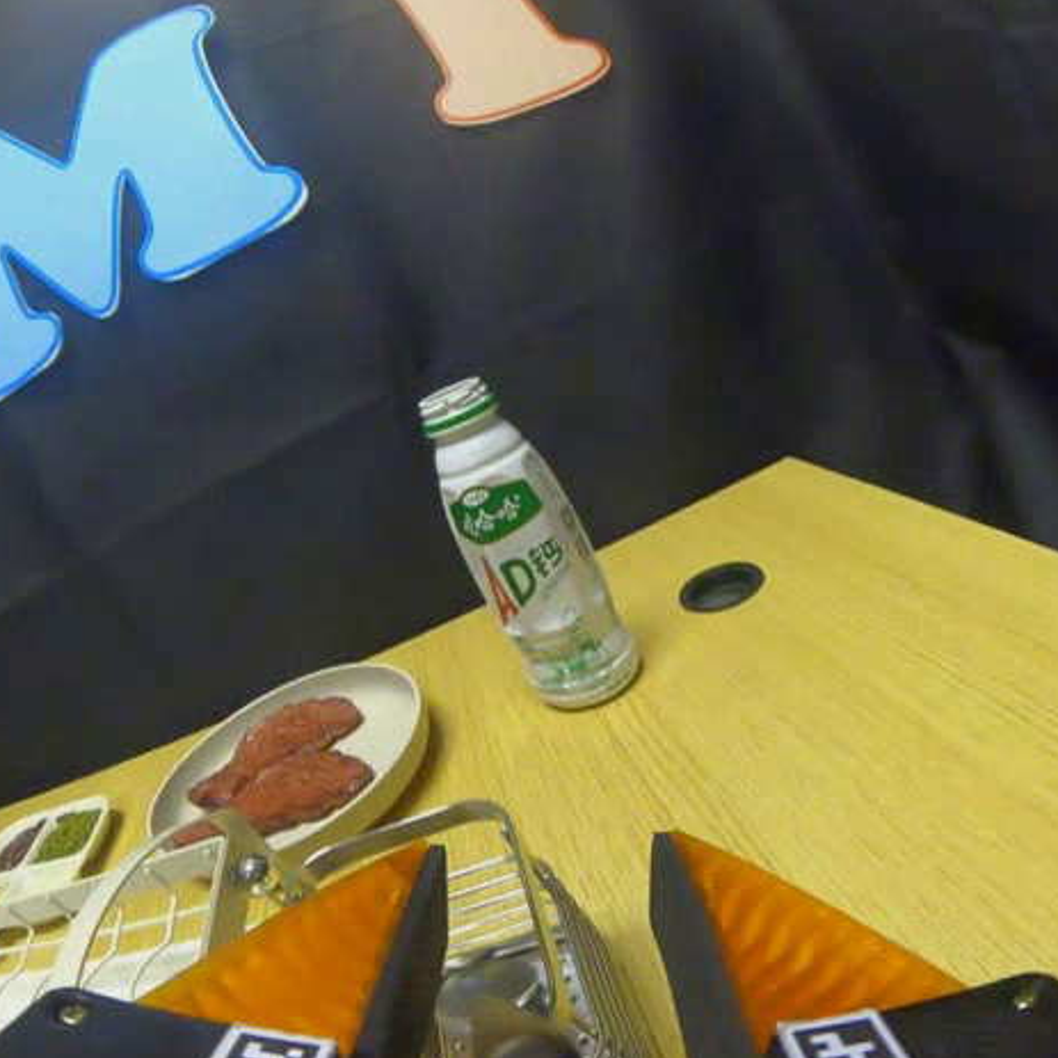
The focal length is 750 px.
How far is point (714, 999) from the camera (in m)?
0.085
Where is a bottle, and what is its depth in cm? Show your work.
Pixel: (526, 549)
Edge pixels: (472, 570), (576, 518)
Span in the image = sqrt((576 - 472)^2 + (570 - 518)^2) = 116 px
Physical span: about 6.2 cm
Distance = focal length * physical span / span in the image = 750 * 6.2 / 116 = 40.1 cm
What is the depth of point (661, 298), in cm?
60.7
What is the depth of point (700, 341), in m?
0.624
